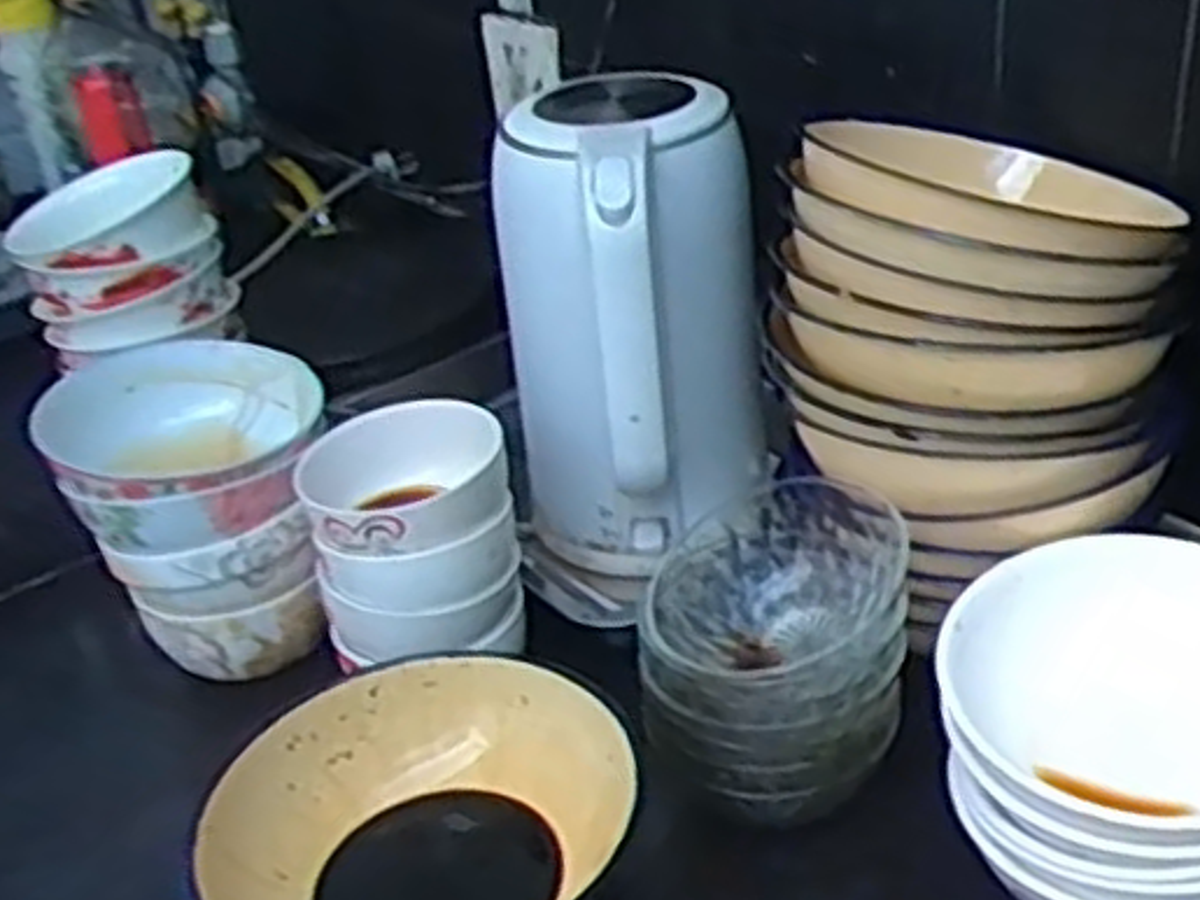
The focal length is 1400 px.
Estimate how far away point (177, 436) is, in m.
0.738
